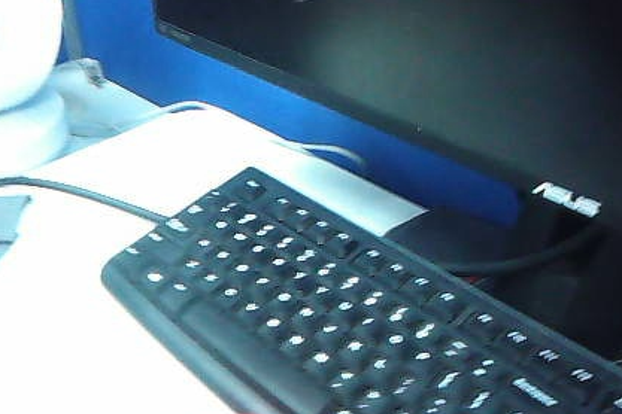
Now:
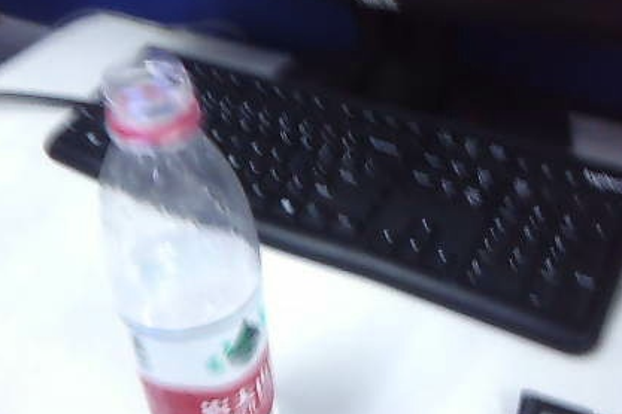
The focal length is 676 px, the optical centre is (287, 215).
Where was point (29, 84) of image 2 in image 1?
[106, 184]
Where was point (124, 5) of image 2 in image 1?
[238, 105]
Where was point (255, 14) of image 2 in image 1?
[386, 153]
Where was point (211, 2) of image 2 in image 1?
[336, 127]
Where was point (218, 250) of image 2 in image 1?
out of view
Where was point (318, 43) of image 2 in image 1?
[456, 206]
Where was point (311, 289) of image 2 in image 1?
out of view
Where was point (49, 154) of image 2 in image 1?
[100, 283]
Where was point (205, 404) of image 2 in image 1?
out of view
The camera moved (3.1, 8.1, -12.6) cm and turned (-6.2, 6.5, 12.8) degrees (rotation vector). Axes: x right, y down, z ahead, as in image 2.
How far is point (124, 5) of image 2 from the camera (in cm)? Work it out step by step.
In image 1: (238, 105)
Lens distortion: small
With the camera's turn undone = (238, 105) rotated by (6.2, -6.5, -12.8) degrees = (126, 49)
Disparity in y = 49 - 5 = 44 px
Pixels from centre = 49 - 215 = -166 px
Depth = (focal length · move down - pixels from centre · move ahead) / disparity = (676 · 8.1 - (-166) · (-12.6)) / 44 = (5475.6 - 2091.6) / 44 = 3384 / 44 = 76.9 cm
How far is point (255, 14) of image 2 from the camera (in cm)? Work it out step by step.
In image 1: (386, 153)
Lens distortion: small
With the camera's turn undone = (386, 153) rotated by (6.2, -6.5, -12.8) degrees = (286, 67)
Disparity in y = 67 - 14 = 53 px
Pixels from centre = 67 - 215 = -148 px
Depth = (focal length · move down - pixels from centre · move ahead) / disparity = (676 · 8.1 - (-148) · (-12.6)) / 53 = (5475.6 - 1864.8) / 53 = 3610.8 / 53 = 68.1 cm
